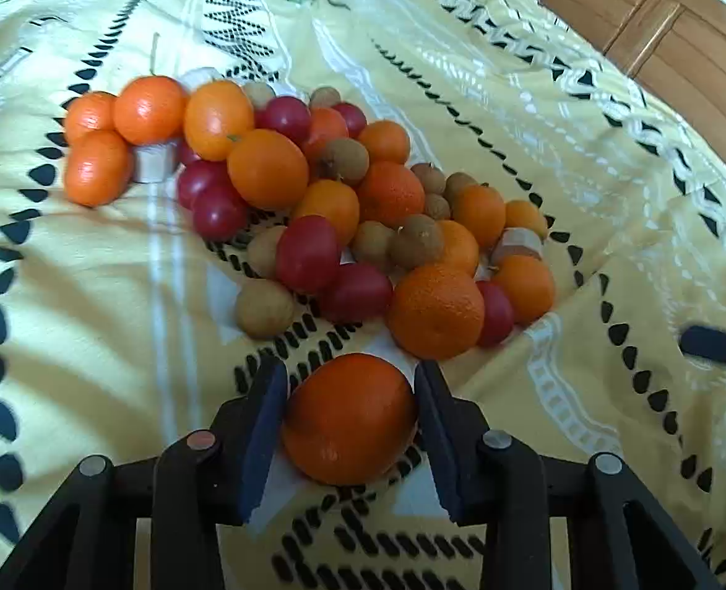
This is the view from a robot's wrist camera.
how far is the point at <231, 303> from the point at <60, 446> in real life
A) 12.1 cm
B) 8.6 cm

B) 8.6 cm

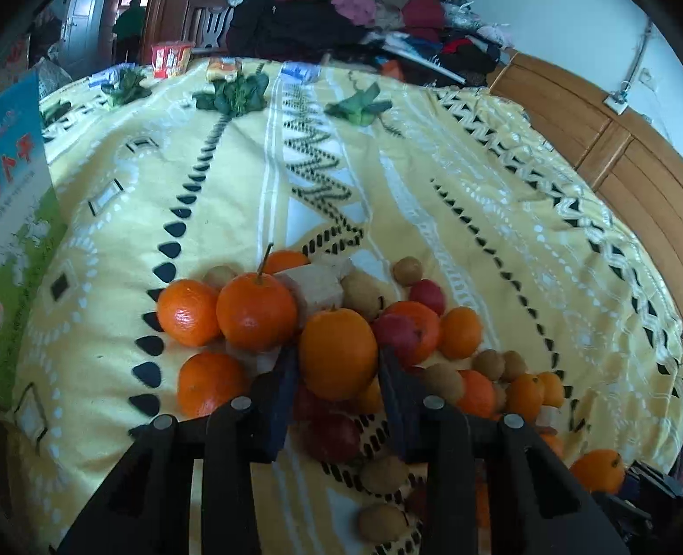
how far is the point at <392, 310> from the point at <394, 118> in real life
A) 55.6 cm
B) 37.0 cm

A) 55.6 cm

